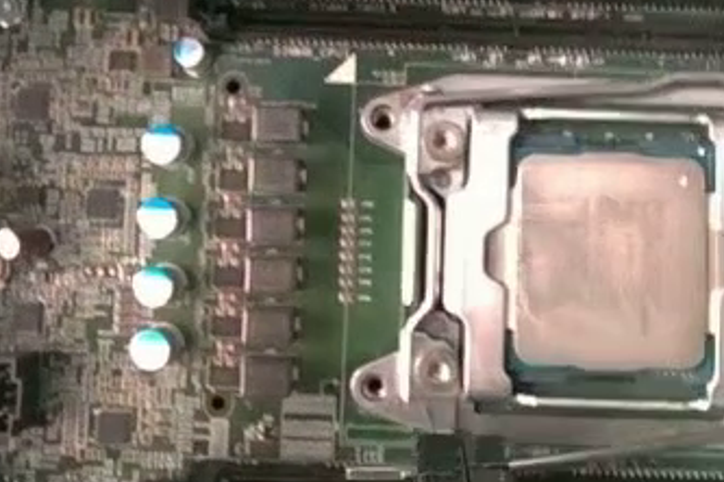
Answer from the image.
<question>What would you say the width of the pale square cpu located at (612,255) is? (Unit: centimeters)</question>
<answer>around 4 cm</answer>
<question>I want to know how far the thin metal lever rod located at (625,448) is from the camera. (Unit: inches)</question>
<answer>around 7 in</answer>
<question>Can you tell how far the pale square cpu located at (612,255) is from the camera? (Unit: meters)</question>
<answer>around 0.17 m</answer>
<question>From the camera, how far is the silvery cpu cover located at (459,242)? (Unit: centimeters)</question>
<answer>around 18 cm</answer>
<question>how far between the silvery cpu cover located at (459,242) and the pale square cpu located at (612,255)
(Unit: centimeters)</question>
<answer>around 3 cm</answer>
